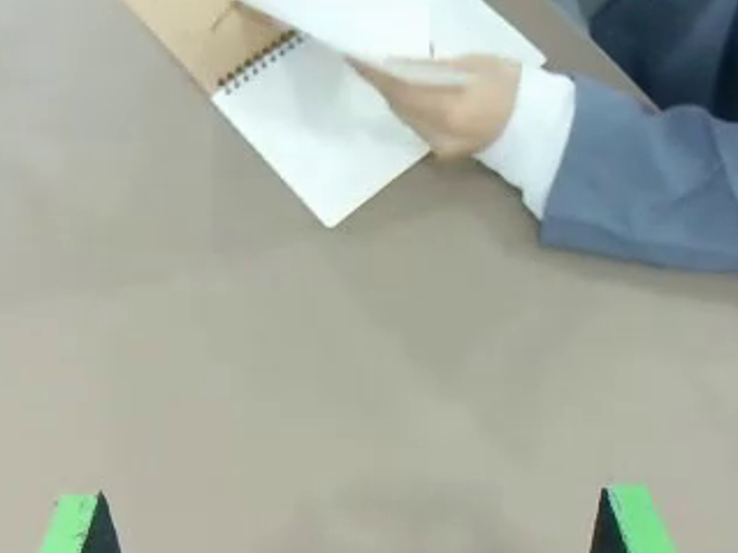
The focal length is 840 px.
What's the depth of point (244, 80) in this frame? Approx. 611 mm
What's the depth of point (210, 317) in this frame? Approx. 554 mm
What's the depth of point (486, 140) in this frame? Approx. 520 mm
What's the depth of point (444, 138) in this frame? Approx. 523 mm
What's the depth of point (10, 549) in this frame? Approx. 509 mm
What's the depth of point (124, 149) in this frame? Approx. 600 mm
